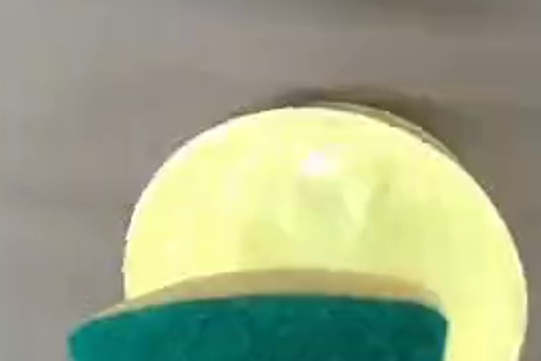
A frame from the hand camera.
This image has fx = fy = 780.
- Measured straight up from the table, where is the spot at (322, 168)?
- It's 2.9 centimeters up.
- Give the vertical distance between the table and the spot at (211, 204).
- Its height is 3.3 centimeters.
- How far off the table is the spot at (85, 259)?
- Its height is 0.0 centimeters.
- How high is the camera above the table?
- It's 23.5 centimeters up.
